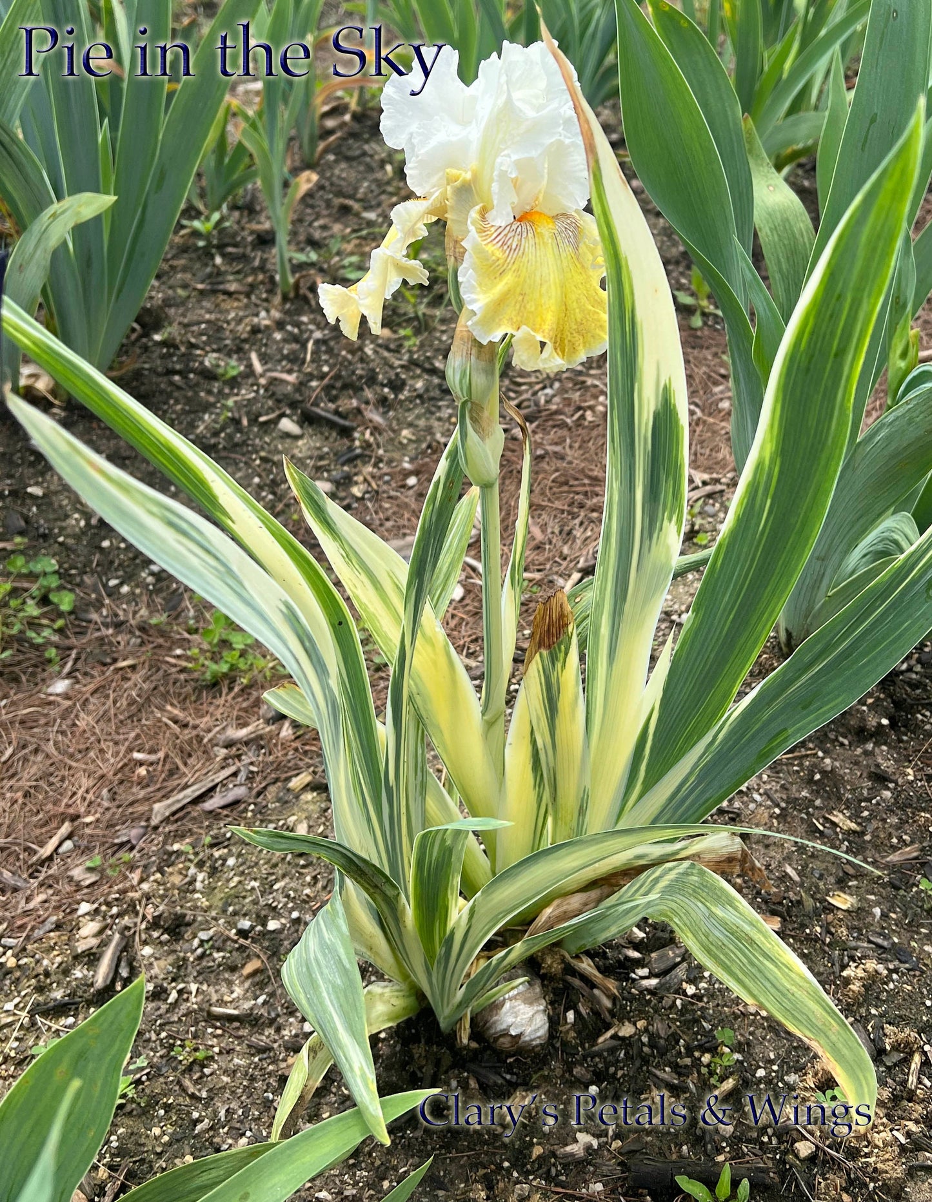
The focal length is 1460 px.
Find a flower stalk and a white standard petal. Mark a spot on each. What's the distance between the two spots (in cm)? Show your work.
Flower stalk: at (482, 475), depth ≈ 61.5 cm
White standard petal: at (527, 136), depth ≈ 56.8 cm
Gap in the image plane ≈ 12.9 cm
Depth gap = 61.5 - 56.8 = 4.7 cm
Straight-line distance = √(gap in the image plane² + depth gap²) = √(12.9² + 4.7²) = 13.7 cm
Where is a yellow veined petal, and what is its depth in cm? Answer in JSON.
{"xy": [536, 286], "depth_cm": 58.0}
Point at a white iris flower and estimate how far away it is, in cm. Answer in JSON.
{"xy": [493, 208], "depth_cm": 57.4}
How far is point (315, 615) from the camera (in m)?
0.612
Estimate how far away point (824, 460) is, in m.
0.585
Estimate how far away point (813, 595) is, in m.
0.910
